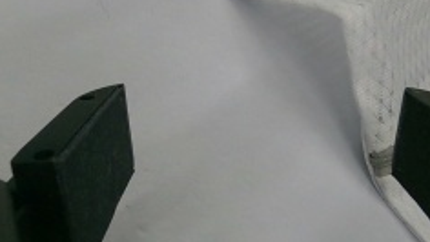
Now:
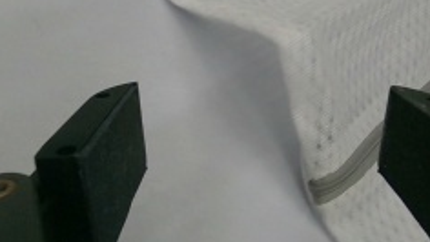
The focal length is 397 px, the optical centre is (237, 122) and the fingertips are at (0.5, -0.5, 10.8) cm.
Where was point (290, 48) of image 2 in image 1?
[353, 22]
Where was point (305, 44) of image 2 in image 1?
[366, 19]
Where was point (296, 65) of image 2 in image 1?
[358, 39]
